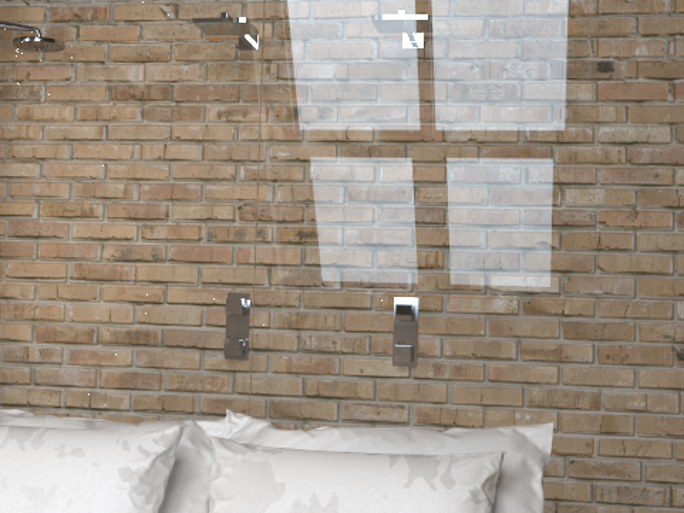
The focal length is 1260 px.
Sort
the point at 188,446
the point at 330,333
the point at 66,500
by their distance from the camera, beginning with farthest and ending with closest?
the point at 330,333 > the point at 188,446 > the point at 66,500

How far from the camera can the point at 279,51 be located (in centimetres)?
364

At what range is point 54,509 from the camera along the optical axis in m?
3.02

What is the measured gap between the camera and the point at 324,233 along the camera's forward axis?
3591mm

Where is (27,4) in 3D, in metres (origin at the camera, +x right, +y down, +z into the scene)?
(-0.96, -0.76, 3.77)

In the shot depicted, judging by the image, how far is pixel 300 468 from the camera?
3032mm

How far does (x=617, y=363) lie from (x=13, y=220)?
5.88ft

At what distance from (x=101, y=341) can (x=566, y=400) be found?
4.38 ft

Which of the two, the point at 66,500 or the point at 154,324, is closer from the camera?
the point at 66,500

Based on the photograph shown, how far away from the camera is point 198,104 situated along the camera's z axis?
3.67 meters

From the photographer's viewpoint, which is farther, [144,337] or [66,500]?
[144,337]

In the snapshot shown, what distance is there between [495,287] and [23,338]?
139 cm

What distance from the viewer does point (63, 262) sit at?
370cm

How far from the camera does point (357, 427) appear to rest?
354 cm

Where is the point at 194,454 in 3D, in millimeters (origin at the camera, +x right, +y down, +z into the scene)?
(-391, 521, 3332)

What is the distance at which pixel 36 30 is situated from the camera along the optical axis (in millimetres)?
3764

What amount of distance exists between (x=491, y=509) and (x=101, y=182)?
1514 millimetres

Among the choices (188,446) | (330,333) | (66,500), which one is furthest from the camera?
(330,333)

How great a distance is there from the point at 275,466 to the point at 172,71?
1280mm

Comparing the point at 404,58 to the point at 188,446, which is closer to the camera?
the point at 188,446

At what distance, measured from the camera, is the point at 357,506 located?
295 centimetres

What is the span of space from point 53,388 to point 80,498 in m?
0.72

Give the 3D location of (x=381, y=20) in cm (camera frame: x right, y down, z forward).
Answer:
(11, -68, 361)
